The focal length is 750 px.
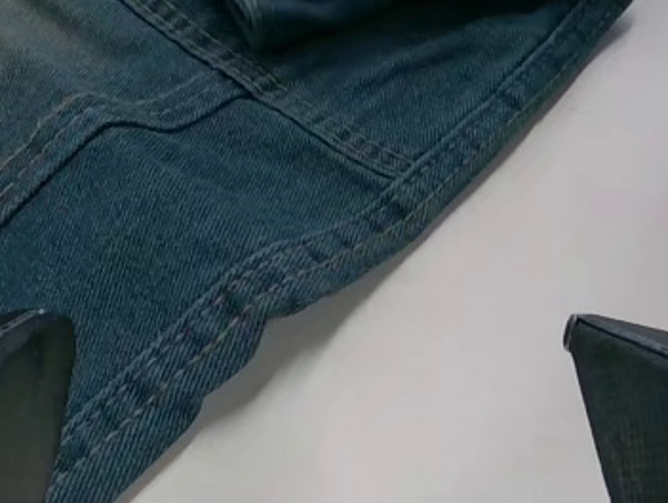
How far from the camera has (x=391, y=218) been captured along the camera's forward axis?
20.6 cm

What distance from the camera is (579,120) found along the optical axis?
0.243 meters

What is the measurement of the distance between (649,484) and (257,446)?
0.353ft

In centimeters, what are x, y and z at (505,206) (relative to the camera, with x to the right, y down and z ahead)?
(4.9, -1.3, 22.0)

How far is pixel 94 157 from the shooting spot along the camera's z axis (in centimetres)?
19.6

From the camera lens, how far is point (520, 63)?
0.798 feet

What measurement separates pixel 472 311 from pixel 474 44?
92 millimetres

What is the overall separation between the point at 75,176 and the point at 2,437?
133mm

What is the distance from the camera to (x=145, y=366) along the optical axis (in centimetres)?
17.2

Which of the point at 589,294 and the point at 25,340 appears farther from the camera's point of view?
the point at 589,294

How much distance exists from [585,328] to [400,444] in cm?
8.4

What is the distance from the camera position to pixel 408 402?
184 mm

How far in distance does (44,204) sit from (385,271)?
8.9 cm

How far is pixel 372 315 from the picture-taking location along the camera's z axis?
0.195 meters

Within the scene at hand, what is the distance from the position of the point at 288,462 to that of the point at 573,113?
0.145 metres

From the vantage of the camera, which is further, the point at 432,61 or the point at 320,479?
the point at 432,61

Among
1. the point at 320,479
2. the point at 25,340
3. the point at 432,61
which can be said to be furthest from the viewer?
the point at 432,61

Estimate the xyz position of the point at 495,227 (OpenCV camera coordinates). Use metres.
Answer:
(0.045, -0.006, 0.216)

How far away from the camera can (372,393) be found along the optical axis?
0.604ft

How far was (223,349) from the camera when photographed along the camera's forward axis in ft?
0.580

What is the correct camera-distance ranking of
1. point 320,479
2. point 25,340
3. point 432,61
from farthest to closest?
point 432,61 > point 320,479 > point 25,340

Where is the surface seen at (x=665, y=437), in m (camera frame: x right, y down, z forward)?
(0.034, 0.019, 0.079)
